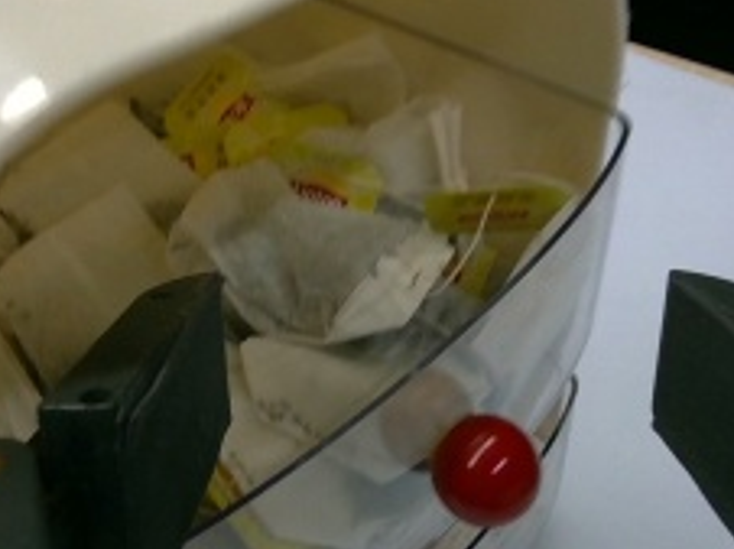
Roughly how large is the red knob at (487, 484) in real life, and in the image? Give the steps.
Actual size ≈ 1.6 cm
Edges: (487, 417), (487, 524)
Size in the image = 524 − 417 = 107 px
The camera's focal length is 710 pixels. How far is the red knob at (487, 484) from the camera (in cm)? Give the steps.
Depth = focal length × actual size ÷ size in the image = 710 × 1.6 ÷ 107 = 10.6 cm
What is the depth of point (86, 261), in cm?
16.3
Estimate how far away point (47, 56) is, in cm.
6.5
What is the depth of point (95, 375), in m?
0.07
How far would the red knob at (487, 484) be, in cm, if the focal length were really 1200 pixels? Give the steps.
Depth = focal length × actual size ÷ size in the image = 1200 × 1.6 ÷ 107 = 17.9 cm
